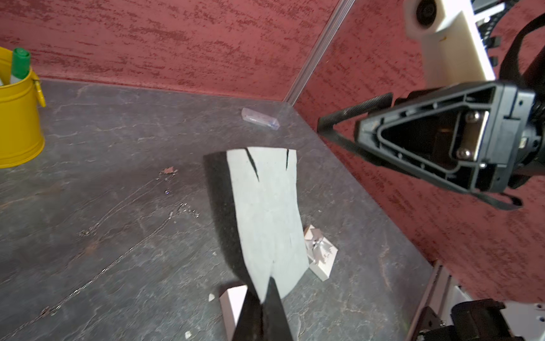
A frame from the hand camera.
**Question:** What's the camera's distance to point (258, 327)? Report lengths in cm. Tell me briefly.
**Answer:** About 6.9 cm from the camera.

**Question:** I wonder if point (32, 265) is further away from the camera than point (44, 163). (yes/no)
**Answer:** No.

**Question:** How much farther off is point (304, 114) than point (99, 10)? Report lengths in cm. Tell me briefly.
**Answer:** Just about 53.4 cm.

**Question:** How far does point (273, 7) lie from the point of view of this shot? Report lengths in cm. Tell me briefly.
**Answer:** 59.0 cm or so.

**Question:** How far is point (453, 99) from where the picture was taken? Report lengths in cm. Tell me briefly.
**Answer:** Around 14.0 cm.

